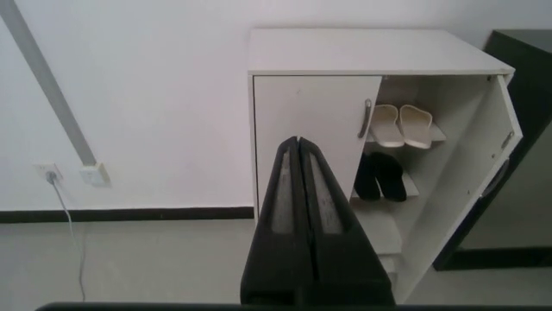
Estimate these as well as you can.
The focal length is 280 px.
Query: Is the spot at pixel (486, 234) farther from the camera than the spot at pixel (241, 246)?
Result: no
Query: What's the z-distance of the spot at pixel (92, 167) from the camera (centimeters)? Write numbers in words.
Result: ninety-five centimetres
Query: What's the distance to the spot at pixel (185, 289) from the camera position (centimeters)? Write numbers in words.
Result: ninety-six centimetres
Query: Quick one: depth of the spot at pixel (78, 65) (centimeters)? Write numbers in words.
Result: seventy-five centimetres
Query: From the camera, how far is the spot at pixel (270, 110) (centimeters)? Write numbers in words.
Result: fifty-four centimetres
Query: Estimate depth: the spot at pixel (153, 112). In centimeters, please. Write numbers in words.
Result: eighty-four centimetres
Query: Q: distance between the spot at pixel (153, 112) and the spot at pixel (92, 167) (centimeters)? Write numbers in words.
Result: thirty-two centimetres
